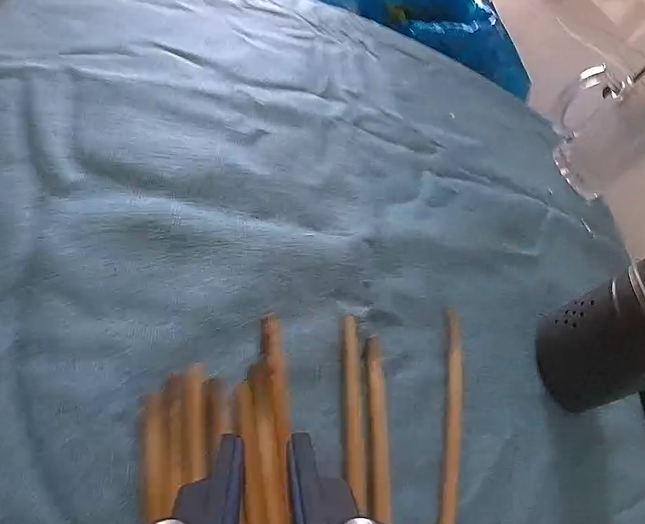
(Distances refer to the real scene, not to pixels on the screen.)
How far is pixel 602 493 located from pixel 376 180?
27.9 centimetres

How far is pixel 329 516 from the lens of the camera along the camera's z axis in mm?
78

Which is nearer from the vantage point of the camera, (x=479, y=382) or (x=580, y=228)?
(x=479, y=382)

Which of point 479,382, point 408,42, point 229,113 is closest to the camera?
point 479,382

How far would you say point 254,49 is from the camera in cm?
30.4

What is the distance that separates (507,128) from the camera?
427mm

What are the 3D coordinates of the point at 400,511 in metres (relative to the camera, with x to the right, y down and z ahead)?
(0.039, 0.110, 0.167)

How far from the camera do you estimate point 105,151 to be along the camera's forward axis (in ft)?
0.656

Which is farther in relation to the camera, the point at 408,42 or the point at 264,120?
the point at 408,42

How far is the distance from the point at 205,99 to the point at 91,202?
0.352ft

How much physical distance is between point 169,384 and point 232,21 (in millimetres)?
305

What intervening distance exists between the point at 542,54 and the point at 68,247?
949 mm

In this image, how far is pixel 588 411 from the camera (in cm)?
26.2

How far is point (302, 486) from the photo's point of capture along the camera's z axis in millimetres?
87

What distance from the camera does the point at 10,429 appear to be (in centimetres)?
11.8

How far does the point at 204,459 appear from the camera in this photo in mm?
143

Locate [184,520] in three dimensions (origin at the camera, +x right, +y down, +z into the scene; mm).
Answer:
(-27, 52, 71)

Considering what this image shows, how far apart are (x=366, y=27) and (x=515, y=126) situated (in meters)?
0.197

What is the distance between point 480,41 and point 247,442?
577 mm

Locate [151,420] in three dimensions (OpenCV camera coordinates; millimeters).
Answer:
(-64, 58, 142)

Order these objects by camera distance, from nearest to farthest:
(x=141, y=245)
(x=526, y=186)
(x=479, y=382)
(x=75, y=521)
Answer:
(x=75, y=521) → (x=141, y=245) → (x=479, y=382) → (x=526, y=186)

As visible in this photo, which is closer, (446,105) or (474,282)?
(474,282)

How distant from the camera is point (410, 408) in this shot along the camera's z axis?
0.196 metres
